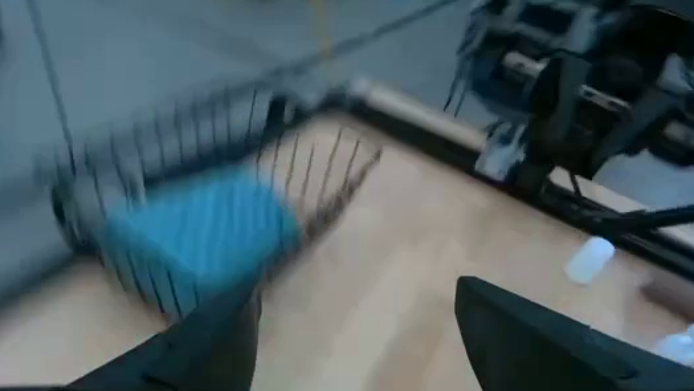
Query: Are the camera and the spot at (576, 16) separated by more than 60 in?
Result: No.
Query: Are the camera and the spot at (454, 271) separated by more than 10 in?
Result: Yes.
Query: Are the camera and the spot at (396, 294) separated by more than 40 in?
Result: No.
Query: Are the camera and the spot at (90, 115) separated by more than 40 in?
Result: Yes.
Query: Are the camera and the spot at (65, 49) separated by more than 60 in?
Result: Yes.
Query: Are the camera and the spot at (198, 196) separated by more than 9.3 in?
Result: Yes.
